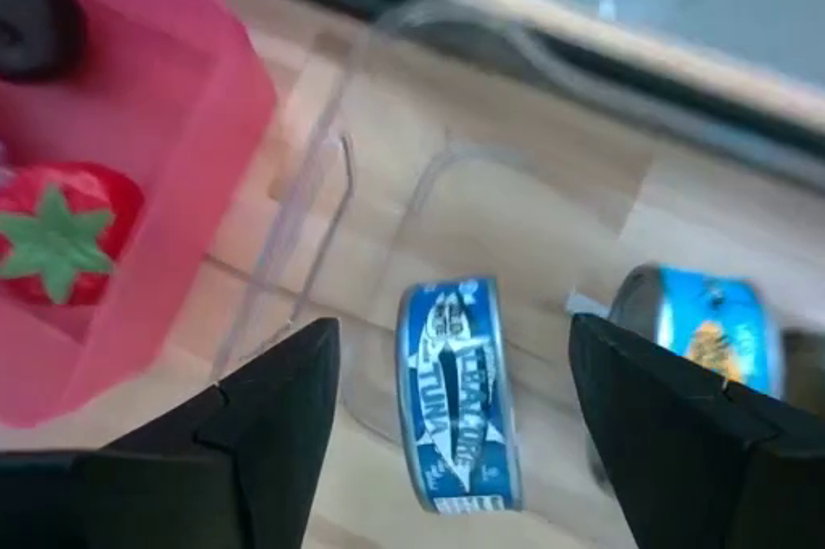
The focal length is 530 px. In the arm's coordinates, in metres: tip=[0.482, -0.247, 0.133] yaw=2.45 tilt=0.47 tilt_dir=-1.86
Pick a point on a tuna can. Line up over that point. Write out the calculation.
Tuna can: pixel (453, 379)
Going straight down, the gripper lands at: (486, 324)
Gap right in the image ≈ -0.009 m
Gap up in the image ≈ -0.017 m
Image right, in the arm's axes = (cos(yaw), sin(yaw)) = (cos(2.45), sin(2.45)) = (-0.770, 0.638)
Image up, in the arm's axes = (-sin(yaw), cos(yaw)) = (-0.638, -0.770)
Move = gap right · image right + gap up · image up = -0.009 · (-0.770, 0.638) + (-0.017) · (-0.638, -0.770) = (0.018, 0.007) m
Goal = tip + move = (0.482, -0.247) + (0.018, 0.007) = (0.500, -0.240) m
Length of the move = √(0.018² + 0.007²) = 0.019 m
Lined up already (within 0.02 m)? 0.019 < 0.02, so yes
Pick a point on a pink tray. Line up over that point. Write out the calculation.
Pink tray: pixel (158, 113)
Going straight down, the gripper lands at: (486, 324)
Gap right in the image ≈ -0.167 m
Gap up in the image ≈ 0.100 m
Image right, in the arm's axes = (cos(yaw), sin(yaw)) = (cos(2.45), sin(2.45)) = (-0.770, 0.638)
Image up, in the arm's axes = (-sin(yaw), cos(yaw)) = (-0.638, -0.770)
Move = gap right · image right + gap up · image up = -0.167 · (-0.770, 0.638) + 0.100 · (-0.638, -0.770) = (0.065, -0.184) m
Goal = tip + move = (0.482, -0.247) + (0.065, -0.184) = (0.547, -0.431) m
Length of the move = √(0.065² + (-0.184)²) = 0.195 m
Lined up already (within 0.02 m)? 0.195 ≥ 0.02, so no
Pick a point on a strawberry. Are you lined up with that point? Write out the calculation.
Strawberry: pixel (58, 218)
Going straight down, the gripper lands at: (486, 324)
Gap right in the image ≈ -0.171 m
Gap up in the image ≈ 0.039 m
Image right, in the arm's axes = (cos(yaw), sin(yaw)) = (cos(2.45), sin(2.45)) = (-0.770, 0.638)
Image up, in the arm's axes = (-sin(yaw), cos(yaw)) = (-0.638, -0.770)
Move = gap right · image right + gap up · image up = -0.171 · (-0.770, 0.638) + 0.039 · (-0.638, -0.770) = (0.107, -0.139) m
Goal = tip + move = (0.482, -0.247) + (0.107, -0.139) = (0.589, -0.386) m
Length of the move = √(0.107² + (-0.139)²) = 0.175 m
Lined up (within 0.02 m)? 0.175 ≥ 0.02, so no
